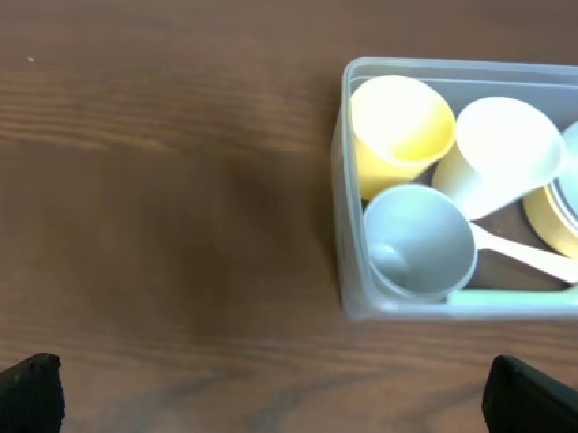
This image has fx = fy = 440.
Is point 168,251 located more distant from the camera compared to point 66,74?
No

I'd like the distance from the camera to point 130,179. Answer in cm. Number only.
36.7

what depth is point 276,219 at
Answer in cm. Number only.
37.0

What's the distance to point 146,322 from the camera position, in cm? Number only.
32.3

Along the viewing direction, how far away is point 544,192, in cm? Number only.
35.0

Estimate the camera's range to point 70,331. Answer in cm. Number only.
31.2

